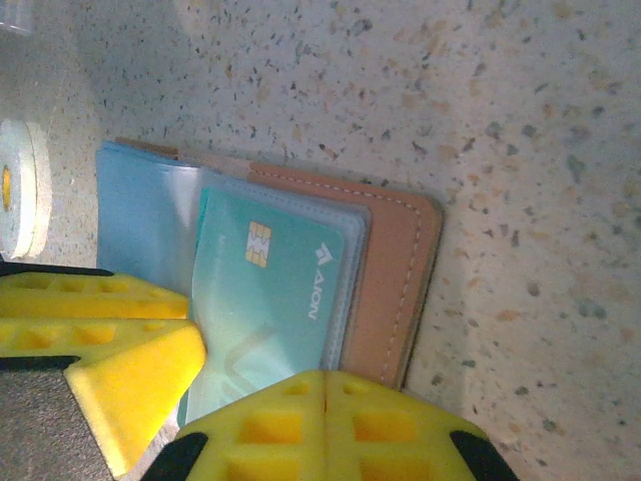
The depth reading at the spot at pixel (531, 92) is 3 in.
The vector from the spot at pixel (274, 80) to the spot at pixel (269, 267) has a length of 2 in.
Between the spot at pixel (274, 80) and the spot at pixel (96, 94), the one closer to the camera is the spot at pixel (274, 80).
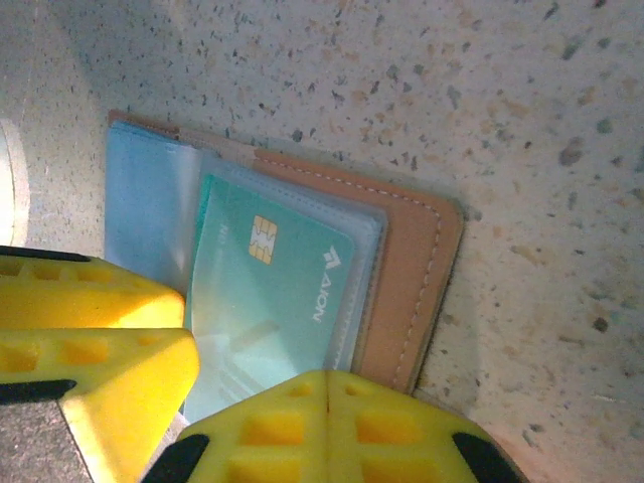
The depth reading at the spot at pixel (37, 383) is 3 in.
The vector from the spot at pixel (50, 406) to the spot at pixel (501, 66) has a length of 4 in.
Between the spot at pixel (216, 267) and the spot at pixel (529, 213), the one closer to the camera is the spot at pixel (529, 213).
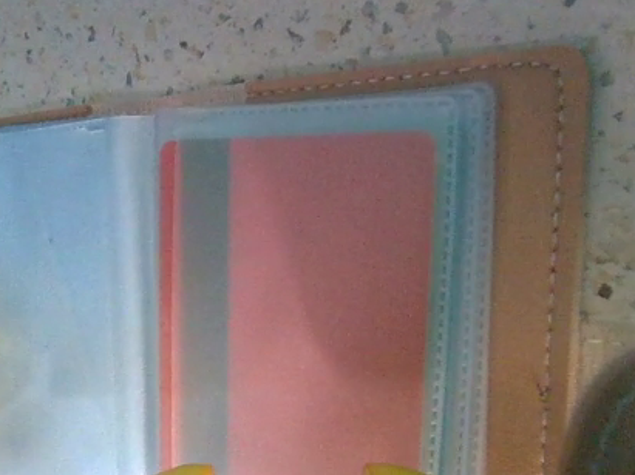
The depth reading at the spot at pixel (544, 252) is 4 in.
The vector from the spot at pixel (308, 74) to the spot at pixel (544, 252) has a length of 2 in.
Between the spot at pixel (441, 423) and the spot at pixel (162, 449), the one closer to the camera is the spot at pixel (441, 423).
